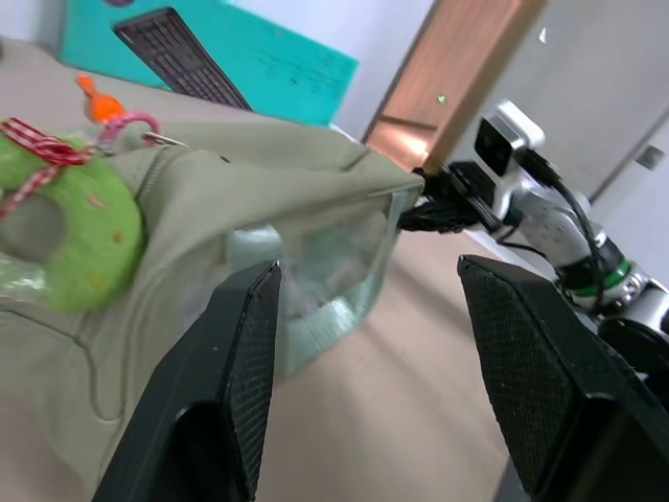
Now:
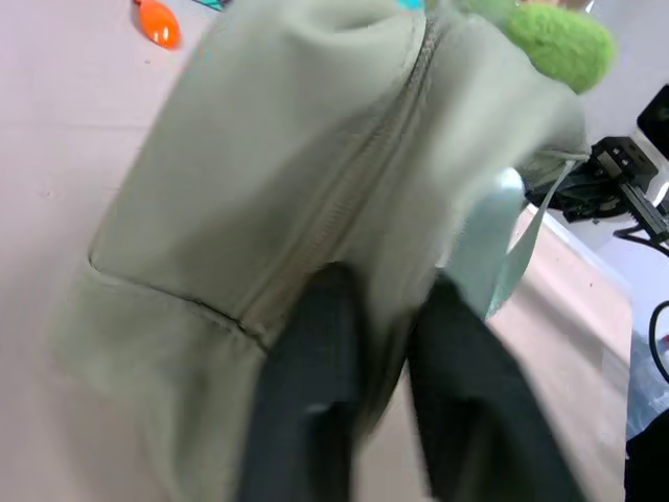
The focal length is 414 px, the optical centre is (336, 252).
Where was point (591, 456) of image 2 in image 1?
[480, 434]
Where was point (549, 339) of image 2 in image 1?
[461, 342]
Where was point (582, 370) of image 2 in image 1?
hidden
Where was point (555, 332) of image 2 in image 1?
[470, 336]
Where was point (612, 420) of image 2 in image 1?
hidden
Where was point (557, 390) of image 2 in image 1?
[459, 384]
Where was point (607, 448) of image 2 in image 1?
hidden
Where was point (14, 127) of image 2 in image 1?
out of view
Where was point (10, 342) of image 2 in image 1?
out of view
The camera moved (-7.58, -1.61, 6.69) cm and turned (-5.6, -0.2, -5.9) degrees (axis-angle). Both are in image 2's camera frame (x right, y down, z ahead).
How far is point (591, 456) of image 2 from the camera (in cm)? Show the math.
Same point in image 1: (480, 434)
Lens distortion: small
Without the rotation = (480, 434) rotated by (5.6, 0.2, 5.9) degrees = (459, 401)
Shift in x = 459 - 591 = -132 px
Pixels from centre = 459 - 336 = 123 px
Depth = (focal length · move right - pixels from centre · move ahead) / shift = (414 · (-7.58) - 123 · 6.69) / (-132) = (-3138.12 - 822.87) / (-132) = -3960.99 / (-132) = 30.0 cm
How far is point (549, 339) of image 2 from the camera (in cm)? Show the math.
Same point in image 1: (461, 342)
Lens distortion: small
Without the rotation = (461, 342) rotated by (5.6, 0.2, 5.9) degrees = (453, 313)
Shift in x = 453 - 549 = -96 px
Pixels from centre = 453 - 336 = 117 px
Depth = (focal length · move right - pixels from centre · move ahead) / shift = (414 · (-7.58) - 117 · 6.69) / (-96) = (-3138.12 - 782.73) / (-96) = -3920.85 / (-96) = 40.8 cm
